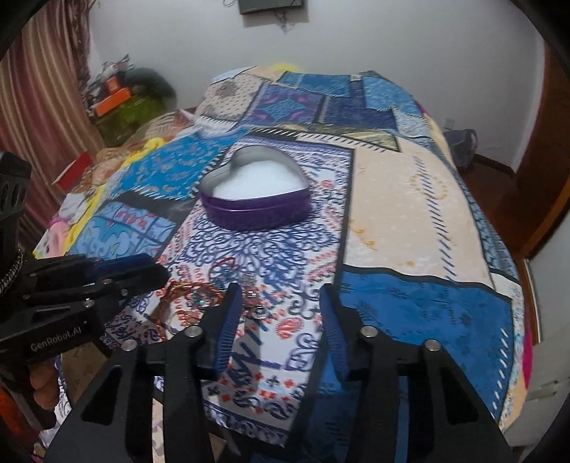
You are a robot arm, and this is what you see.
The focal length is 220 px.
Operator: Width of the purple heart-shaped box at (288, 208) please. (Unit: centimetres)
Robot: Approximately 9.6cm.
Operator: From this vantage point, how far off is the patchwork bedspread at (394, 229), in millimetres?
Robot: Estimated at 187mm.
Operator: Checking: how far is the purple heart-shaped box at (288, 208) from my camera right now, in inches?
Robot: I'd estimate 7.3in.
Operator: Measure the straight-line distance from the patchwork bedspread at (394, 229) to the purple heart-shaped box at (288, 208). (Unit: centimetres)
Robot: Close to 10.3cm.
